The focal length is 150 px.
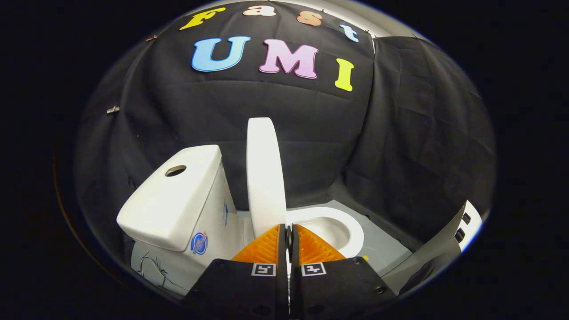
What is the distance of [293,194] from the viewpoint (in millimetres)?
1089

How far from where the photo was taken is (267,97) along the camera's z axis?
690 mm

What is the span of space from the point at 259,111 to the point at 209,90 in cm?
31.2

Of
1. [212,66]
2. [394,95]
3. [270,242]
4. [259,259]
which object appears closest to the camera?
[259,259]

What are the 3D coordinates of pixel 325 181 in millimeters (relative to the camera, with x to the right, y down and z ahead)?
(304, 143, 1162)

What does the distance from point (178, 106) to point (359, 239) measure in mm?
1060

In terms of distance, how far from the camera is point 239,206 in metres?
0.963

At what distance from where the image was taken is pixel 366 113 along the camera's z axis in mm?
988

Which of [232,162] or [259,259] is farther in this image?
[232,162]

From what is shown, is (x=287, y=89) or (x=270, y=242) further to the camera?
(x=287, y=89)

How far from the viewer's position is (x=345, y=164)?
1.157 metres

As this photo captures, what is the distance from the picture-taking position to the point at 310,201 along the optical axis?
117.0cm

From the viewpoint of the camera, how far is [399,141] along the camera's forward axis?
2.659ft

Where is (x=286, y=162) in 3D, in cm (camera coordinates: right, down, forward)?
(-1.0, -2.8, 92.4)

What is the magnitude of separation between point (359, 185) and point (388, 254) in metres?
0.724

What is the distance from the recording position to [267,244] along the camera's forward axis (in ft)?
0.343

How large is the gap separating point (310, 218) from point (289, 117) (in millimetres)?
618

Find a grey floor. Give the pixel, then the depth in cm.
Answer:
[382,249], 66.2 cm

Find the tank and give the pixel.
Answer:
(178,200)
